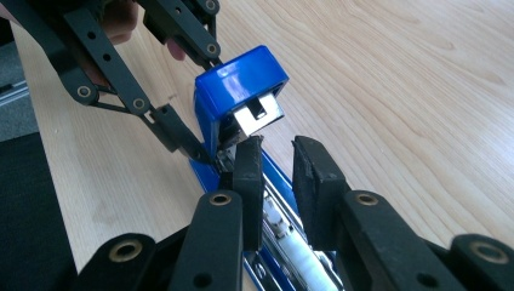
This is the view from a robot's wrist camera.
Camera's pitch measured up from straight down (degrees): 27
